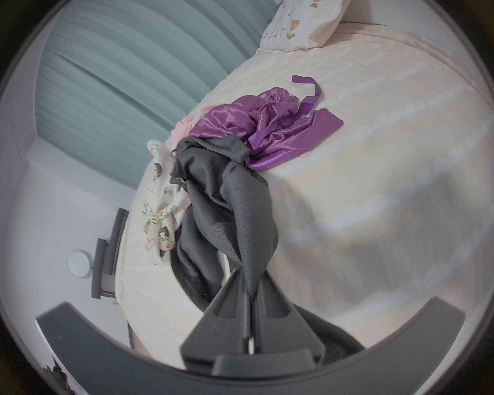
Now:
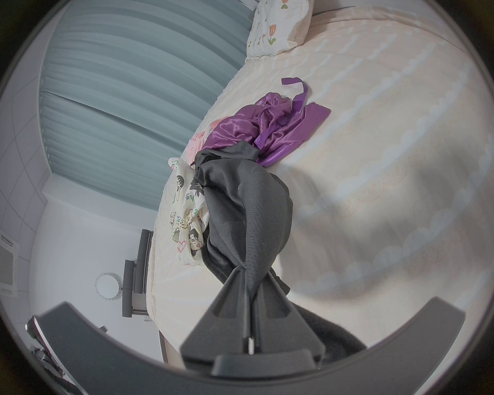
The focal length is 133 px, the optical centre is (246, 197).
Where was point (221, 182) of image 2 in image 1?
[201, 178]
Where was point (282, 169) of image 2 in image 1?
[275, 178]
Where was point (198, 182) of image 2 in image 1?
[179, 176]
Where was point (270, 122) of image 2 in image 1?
[270, 120]
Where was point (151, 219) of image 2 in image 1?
[131, 199]
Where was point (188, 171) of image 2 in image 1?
[168, 158]
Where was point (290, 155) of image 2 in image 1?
[287, 164]
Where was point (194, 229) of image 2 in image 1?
[165, 227]
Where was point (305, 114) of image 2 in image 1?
[313, 120]
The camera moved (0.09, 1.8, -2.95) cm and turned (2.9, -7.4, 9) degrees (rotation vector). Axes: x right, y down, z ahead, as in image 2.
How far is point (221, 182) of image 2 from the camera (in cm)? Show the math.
Match in image 1: (201, 178)
Lens distortion: small
Corrected for the turn = (201, 178) rotated by (-2.9, 7.4, -9) degrees = (218, 191)
Disparity in y = 191 - 182 = 9 px, too small to triangulate
Estimated depth ≈ 18.4 cm
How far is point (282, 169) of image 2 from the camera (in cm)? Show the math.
Match in image 1: (275, 178)
Lens distortion: small
Corrected for the turn = (275, 178) rotated by (-2.9, 7.4, -9) degrees = (290, 178)
Disparity in y = 178 - 169 = 9 px, too small to triangulate
Estimated depth ≈ 19.0 cm
